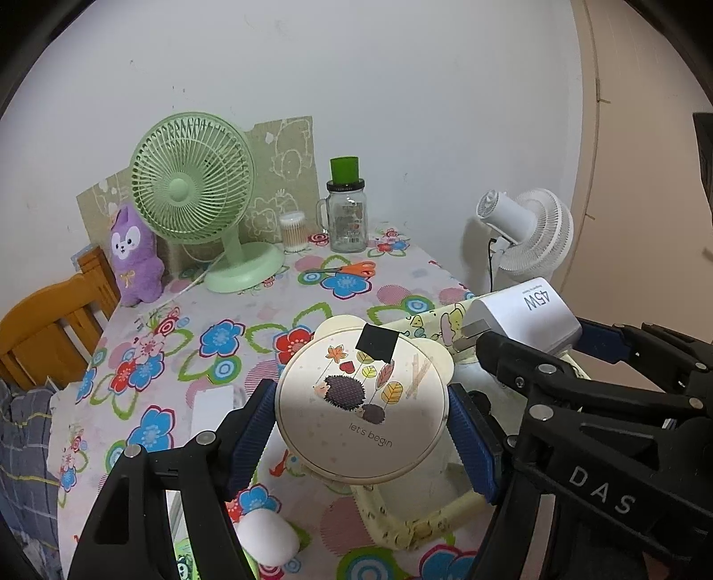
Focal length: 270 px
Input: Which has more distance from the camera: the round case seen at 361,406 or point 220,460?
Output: round case seen at 361,406
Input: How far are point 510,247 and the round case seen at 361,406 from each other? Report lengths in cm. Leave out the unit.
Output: 73.7
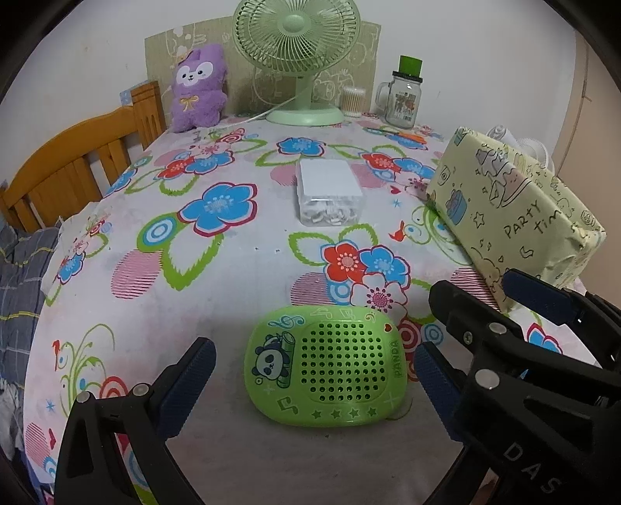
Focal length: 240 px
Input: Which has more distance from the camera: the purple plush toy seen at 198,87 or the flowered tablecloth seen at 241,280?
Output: purple plush toy
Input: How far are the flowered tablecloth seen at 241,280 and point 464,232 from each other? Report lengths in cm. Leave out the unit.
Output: 19.9
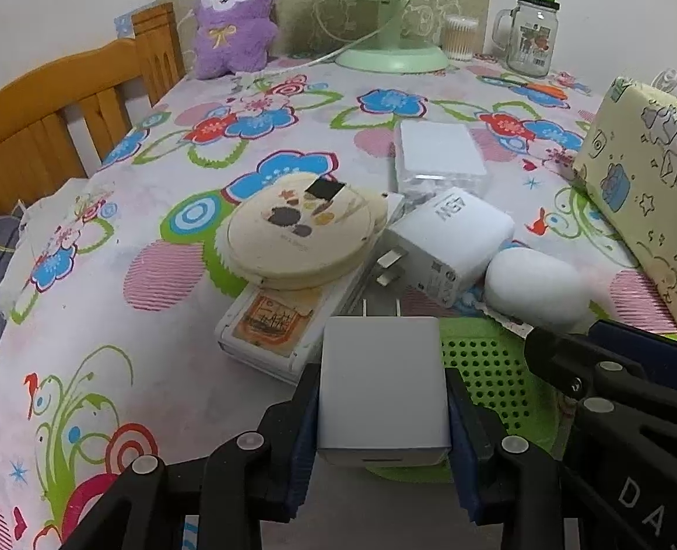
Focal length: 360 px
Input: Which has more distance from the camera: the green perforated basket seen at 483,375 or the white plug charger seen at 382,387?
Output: green perforated basket
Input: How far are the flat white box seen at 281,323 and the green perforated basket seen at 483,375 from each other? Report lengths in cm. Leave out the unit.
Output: 8.5
